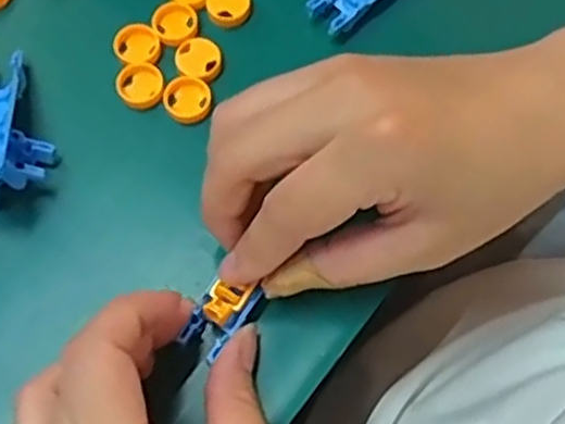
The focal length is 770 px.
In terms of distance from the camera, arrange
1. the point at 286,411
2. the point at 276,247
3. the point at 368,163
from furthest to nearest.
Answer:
the point at 286,411, the point at 276,247, the point at 368,163

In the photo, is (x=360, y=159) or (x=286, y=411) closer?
(x=360, y=159)

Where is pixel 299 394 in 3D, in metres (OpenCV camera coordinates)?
(0.006, 0.068, 0.293)

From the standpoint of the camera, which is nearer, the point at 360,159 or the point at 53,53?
the point at 360,159

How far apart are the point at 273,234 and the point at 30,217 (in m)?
0.115

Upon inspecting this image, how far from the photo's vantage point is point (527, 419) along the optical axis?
326 millimetres

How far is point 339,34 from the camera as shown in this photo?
33.6cm

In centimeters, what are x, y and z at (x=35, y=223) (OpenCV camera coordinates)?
(-10.1, 0.5, 31.2)

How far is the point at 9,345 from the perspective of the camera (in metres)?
0.291

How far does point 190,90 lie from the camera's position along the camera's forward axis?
323mm

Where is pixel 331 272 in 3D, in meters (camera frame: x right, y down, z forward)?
(0.017, 0.021, 0.269)

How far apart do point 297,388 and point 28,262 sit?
0.381 feet

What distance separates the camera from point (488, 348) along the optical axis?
36.2cm

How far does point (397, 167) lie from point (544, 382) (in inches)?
6.24

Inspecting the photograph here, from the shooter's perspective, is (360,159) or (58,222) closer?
(360,159)

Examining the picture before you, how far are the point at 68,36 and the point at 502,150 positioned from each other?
208 millimetres

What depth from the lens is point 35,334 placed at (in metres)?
0.293

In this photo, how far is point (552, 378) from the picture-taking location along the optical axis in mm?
339

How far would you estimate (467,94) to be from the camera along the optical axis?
0.244 m

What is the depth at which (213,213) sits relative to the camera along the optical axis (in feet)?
0.877

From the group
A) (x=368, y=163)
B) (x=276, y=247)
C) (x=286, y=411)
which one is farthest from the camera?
(x=286, y=411)

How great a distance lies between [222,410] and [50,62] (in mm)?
175

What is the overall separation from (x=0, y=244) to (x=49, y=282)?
1.02 inches
